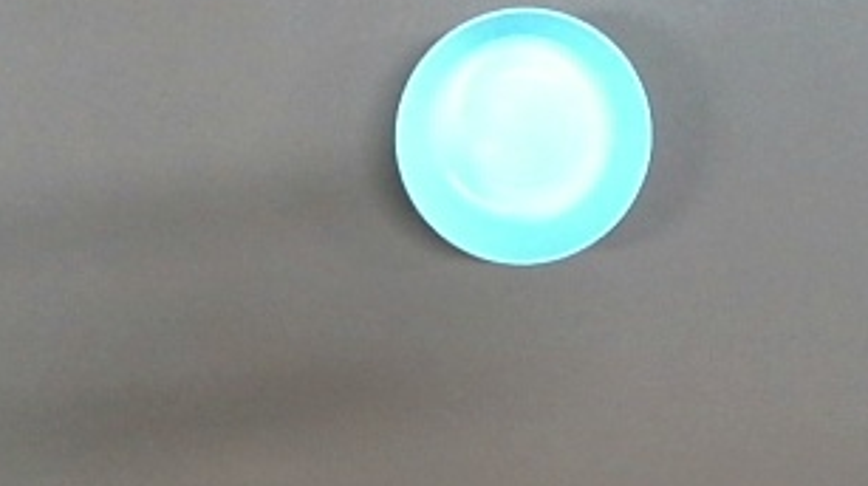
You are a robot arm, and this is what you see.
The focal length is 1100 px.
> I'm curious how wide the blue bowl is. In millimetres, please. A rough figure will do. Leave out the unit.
125
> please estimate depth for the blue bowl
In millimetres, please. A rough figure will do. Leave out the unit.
550
